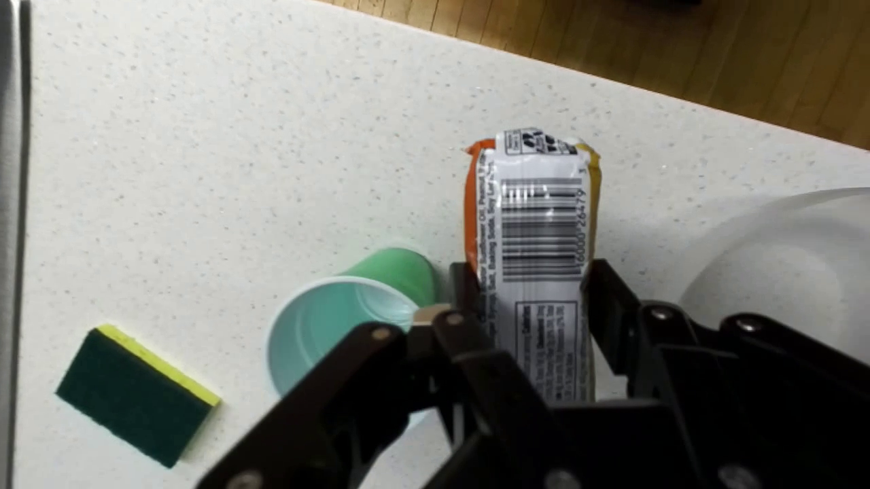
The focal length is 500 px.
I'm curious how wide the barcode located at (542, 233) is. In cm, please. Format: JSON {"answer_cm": 2.6}
